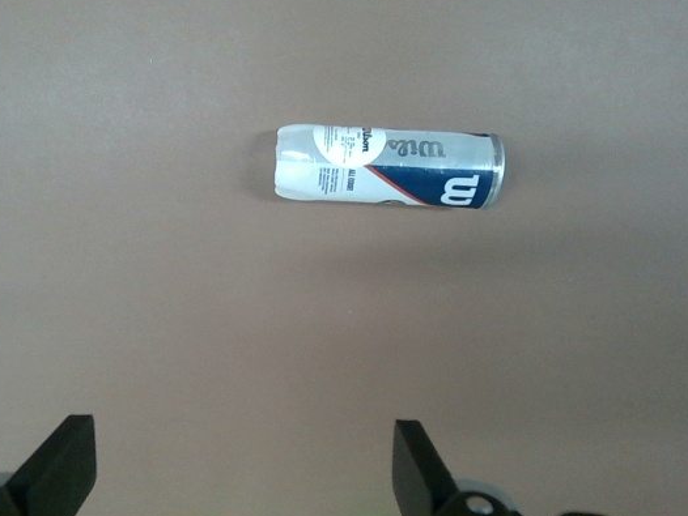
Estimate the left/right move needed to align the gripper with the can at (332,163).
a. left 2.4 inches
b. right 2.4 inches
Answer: b
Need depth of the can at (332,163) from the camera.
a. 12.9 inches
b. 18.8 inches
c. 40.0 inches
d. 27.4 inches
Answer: b
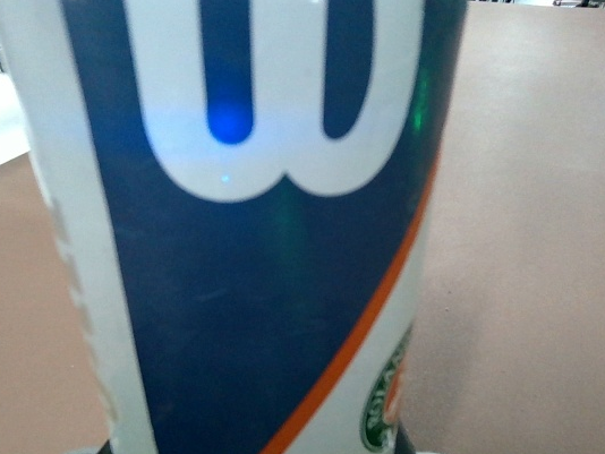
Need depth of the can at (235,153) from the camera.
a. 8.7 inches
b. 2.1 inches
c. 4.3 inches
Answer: b
